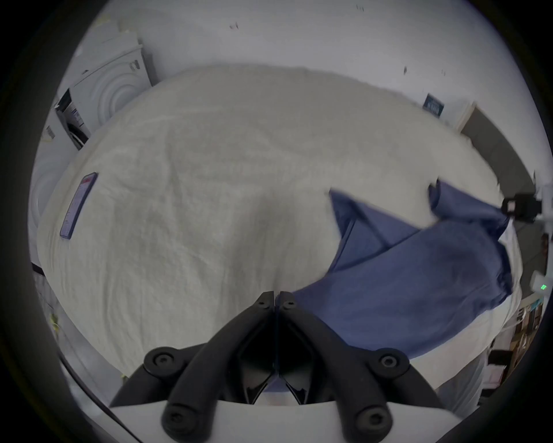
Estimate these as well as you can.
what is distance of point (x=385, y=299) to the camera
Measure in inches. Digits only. 5.6
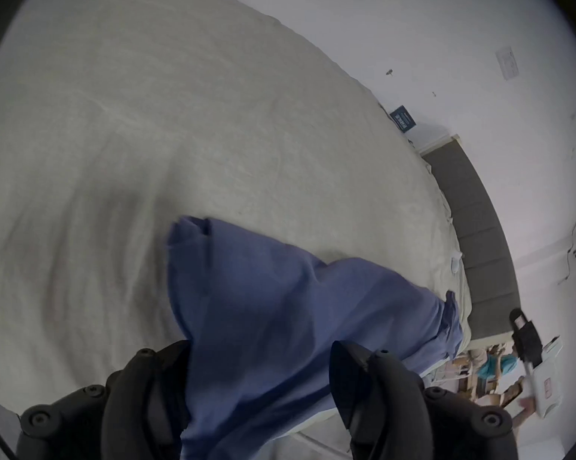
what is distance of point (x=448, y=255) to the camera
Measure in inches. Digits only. 26.6
